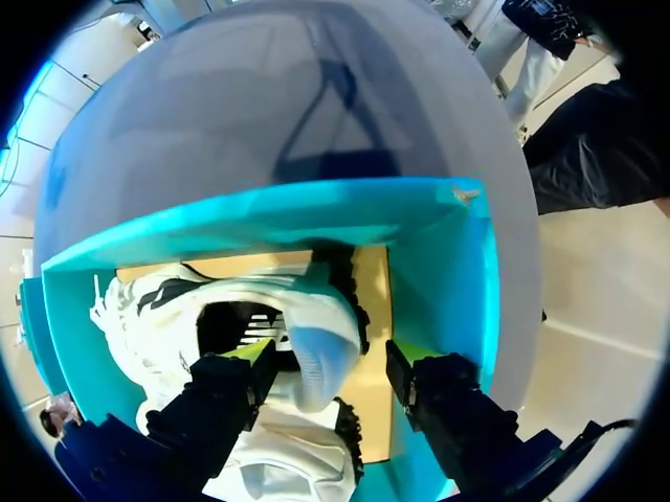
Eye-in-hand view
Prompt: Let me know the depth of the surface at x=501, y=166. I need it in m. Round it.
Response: About 0.20 meters.

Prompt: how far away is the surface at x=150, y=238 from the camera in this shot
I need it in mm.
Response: About 72 millimeters.

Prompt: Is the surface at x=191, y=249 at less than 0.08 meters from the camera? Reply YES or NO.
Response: NO.

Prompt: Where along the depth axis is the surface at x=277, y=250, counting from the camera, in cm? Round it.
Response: About 18 centimeters.

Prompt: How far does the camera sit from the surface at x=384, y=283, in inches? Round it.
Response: About 8 inches.

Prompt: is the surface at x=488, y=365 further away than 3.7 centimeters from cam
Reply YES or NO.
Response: YES.

